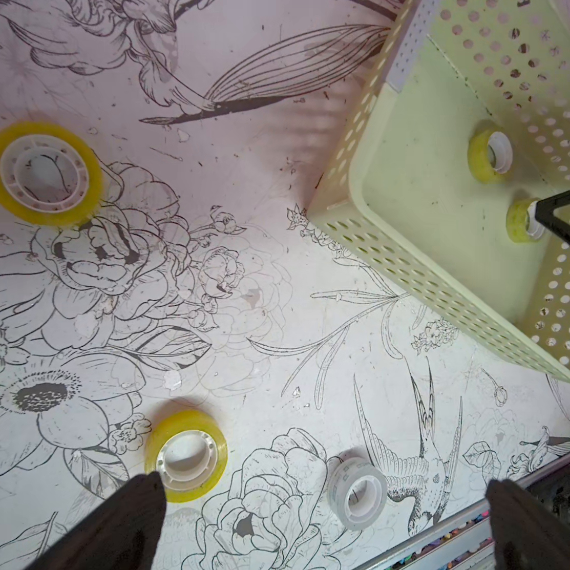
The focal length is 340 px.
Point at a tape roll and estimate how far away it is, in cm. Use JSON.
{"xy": [186, 446], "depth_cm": 22.4}
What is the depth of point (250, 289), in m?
0.238
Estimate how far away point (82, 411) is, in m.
0.198
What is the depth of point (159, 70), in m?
0.207
